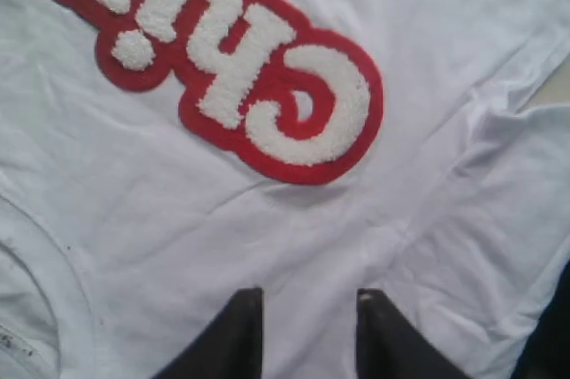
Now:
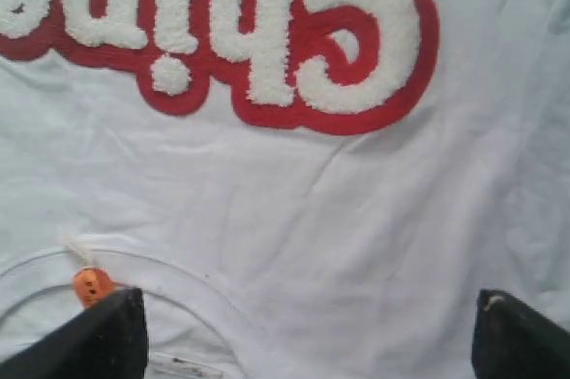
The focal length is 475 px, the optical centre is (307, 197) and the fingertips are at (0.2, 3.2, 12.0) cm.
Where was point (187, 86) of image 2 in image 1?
[145, 67]
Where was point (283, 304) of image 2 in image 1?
[133, 303]
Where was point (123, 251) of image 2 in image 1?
out of view
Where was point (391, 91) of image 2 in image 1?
[322, 159]
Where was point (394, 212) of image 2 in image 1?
[278, 259]
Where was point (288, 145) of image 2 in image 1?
[214, 162]
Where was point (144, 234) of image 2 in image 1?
[24, 181]
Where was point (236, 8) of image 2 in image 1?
[226, 28]
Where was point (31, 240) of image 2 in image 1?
out of view
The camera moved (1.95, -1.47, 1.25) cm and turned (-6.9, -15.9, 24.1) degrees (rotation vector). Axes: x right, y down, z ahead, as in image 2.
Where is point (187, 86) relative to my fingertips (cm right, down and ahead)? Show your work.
Same point in image 1: (145, 67)
Lens distortion: small
Corrected for the turn = (145, 67) rotated by (6.9, 15.9, -24.1) degrees = (228, 65)
Shift in x = 228 − 187 = 41 px
Pixels from centre = 228 − 307 = -79 px
Depth = (focal length × move right − pixels from centre × move ahead) ÷ shift = (475 × 1.95 − (-79) × 1.25) ÷ 41 = (926.25 − (-98.75)) ÷ 41 = 1025 ÷ 41 = 25.0 cm
Right of the camera = (x − centre x) × depth ÷ focal length = (187 − 307) × 25.0 ÷ 475 = -6.3 cm
Down from the camera = (y − centre y) × depth ÷ focal length = (86 − 197) × 25.0 ÷ 475 = -5.8 cm
Offset = (right, down, depth) − fingertips = (-6.3, -5.8, 25.0) − (0.2, 3.2, 12.0) = (-6.5, -9.0, 13.0) cm
Would closing now pinch that exact spot? no
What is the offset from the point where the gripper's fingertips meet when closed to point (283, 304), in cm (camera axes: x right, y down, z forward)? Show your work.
Same point in image 1: (133, 303)
Lens distortion: small
Corrected for the turn = (133, 303) rotated by (6.9, 15.9, -24.1) degrees = (313, 273)
Shift in y = 273 − 304 = -31 px
Pixels from centre = 273 − 197 = 76 px
Depth = (focal length × move down − pixels from centre × move ahead) ÷ shift = (475 × (-1.47) − 76 × 1.25) ÷ (-31) = (-698.25 − 95) ÷ (-31) = -793.25 ÷ (-31) = 25.6 cm
Right of the camera = (x − centre x) × depth ÷ focal length = (283 − 307) × 25.6 ÷ 475 = -1.3 cm
Down from the camera = (y − centre y) × depth ÷ focal length = (304 − 197) × 25.6 ÷ 475 = 5.8 cm
Offset = (right, down, depth) − fingertips = (-1.3, 5.8, 25.6) − (0.2, 3.2, 12.0) = (-1.5, 2.6, 13.6) cm
Would closing now pinch that exact spot? no
